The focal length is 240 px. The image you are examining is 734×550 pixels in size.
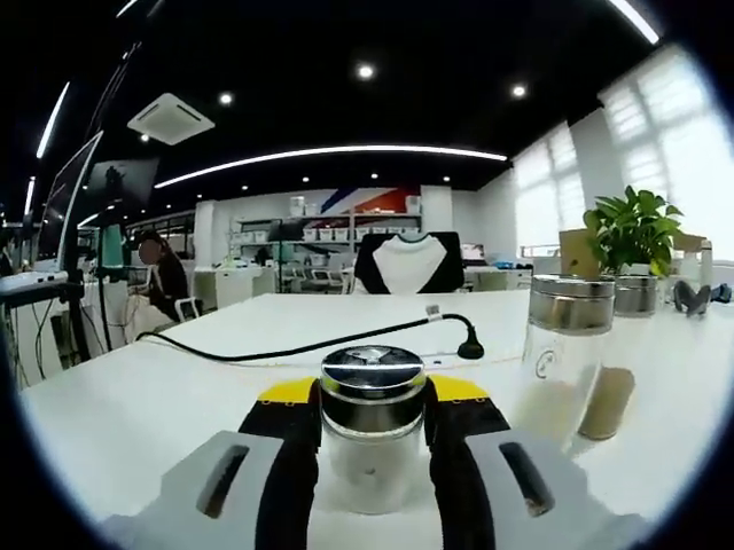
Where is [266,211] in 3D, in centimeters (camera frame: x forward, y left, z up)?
(490.4, 241.8, 137.1)

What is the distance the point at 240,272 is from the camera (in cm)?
287.5

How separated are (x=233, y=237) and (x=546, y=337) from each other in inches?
223.31

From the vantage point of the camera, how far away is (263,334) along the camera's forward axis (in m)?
0.387

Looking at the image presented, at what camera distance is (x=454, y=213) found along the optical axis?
4.959 meters

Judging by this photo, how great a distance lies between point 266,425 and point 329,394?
31mm

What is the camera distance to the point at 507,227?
3888 millimetres

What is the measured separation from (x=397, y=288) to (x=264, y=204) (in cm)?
495.6

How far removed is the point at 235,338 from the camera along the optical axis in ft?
1.140

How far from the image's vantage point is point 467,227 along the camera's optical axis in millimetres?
4931

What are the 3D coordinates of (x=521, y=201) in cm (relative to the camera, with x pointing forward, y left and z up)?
(334.3, -242.2, 118.4)

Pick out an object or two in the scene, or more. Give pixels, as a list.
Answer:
- black cable (333, 342)
- potted green plant (634, 235)

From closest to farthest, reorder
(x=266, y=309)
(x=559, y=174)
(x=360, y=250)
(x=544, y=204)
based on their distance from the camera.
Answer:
1. (x=266, y=309)
2. (x=360, y=250)
3. (x=559, y=174)
4. (x=544, y=204)

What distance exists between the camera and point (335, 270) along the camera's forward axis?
4.397 metres

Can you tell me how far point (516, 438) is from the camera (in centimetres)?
4.9

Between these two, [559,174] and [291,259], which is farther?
[291,259]

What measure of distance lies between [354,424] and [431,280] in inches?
35.15

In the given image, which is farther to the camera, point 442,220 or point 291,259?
point 442,220
